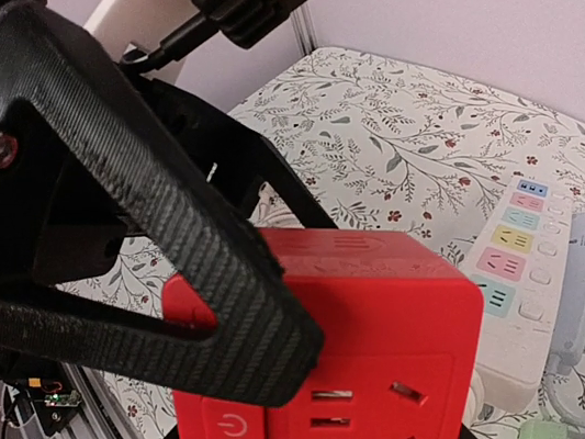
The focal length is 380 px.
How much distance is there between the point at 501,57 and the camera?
19.48 inches

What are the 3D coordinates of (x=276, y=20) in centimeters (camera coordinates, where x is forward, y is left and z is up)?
(11.9, 0.6, 7.0)

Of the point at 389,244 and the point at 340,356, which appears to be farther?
the point at 389,244

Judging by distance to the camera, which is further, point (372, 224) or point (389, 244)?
point (372, 224)

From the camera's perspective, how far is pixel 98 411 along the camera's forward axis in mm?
365

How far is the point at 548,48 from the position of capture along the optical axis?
1.381ft

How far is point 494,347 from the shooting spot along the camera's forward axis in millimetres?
178

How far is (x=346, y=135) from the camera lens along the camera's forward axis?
0.544 meters

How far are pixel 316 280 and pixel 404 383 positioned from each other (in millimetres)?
26

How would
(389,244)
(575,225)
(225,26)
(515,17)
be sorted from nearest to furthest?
1. (389,244)
2. (225,26)
3. (575,225)
4. (515,17)

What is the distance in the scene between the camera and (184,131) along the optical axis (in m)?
0.127

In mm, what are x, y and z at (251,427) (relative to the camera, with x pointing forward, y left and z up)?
(62, 8, -38)

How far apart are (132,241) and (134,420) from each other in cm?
26.5

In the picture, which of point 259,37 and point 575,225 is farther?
point 575,225

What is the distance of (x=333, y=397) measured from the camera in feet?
0.205

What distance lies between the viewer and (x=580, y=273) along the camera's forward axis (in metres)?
0.282

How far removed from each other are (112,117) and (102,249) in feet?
0.244

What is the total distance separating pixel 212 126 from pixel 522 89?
56.8 cm

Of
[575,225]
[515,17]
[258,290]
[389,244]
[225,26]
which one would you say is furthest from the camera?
[515,17]

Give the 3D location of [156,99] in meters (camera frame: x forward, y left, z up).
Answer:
(0.116, 0.046, 0.040)

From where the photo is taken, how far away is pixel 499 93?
1.720 feet

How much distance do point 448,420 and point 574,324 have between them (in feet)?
0.962

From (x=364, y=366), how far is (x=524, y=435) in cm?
28.7
